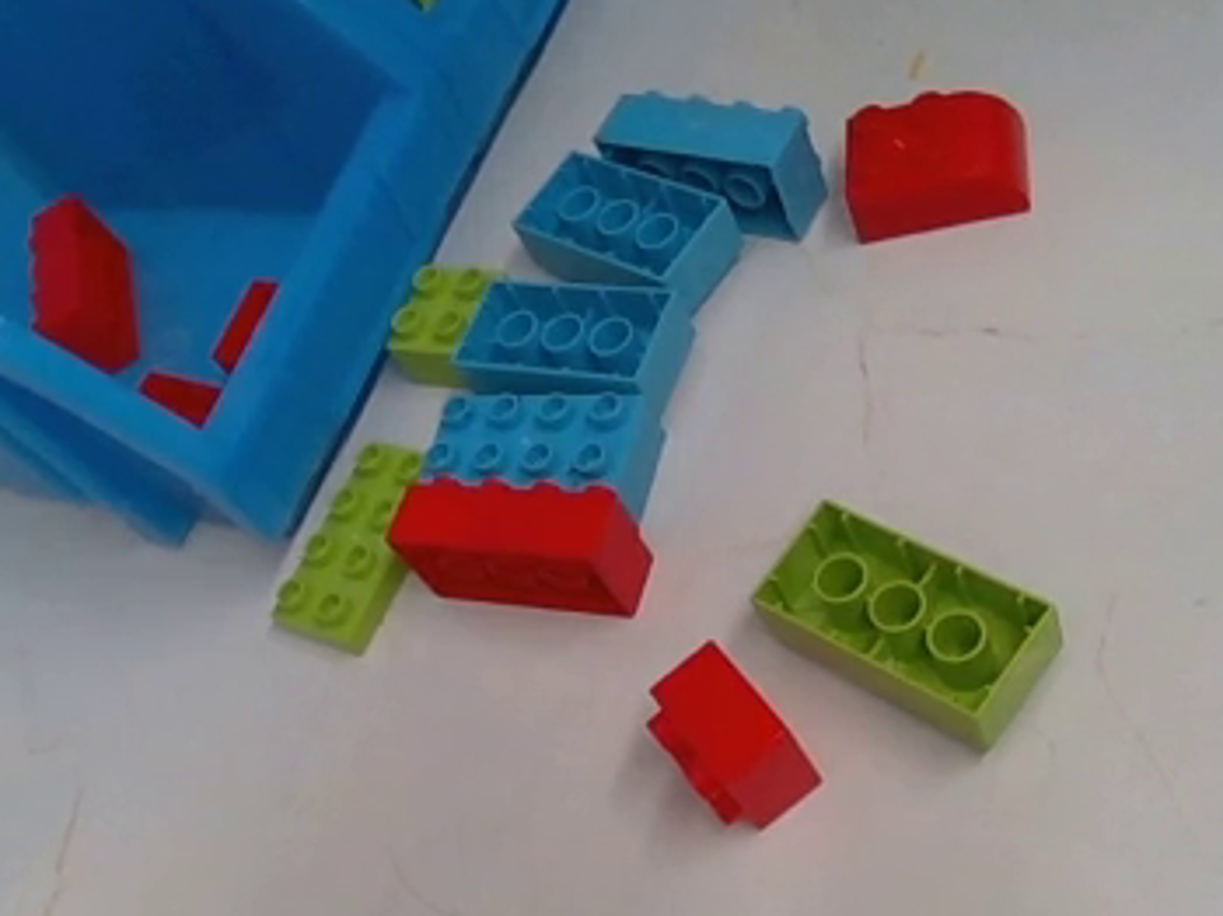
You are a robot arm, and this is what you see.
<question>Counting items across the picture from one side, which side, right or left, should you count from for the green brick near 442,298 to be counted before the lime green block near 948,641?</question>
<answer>left</answer>
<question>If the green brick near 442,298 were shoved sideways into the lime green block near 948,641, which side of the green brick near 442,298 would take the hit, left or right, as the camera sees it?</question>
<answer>right</answer>
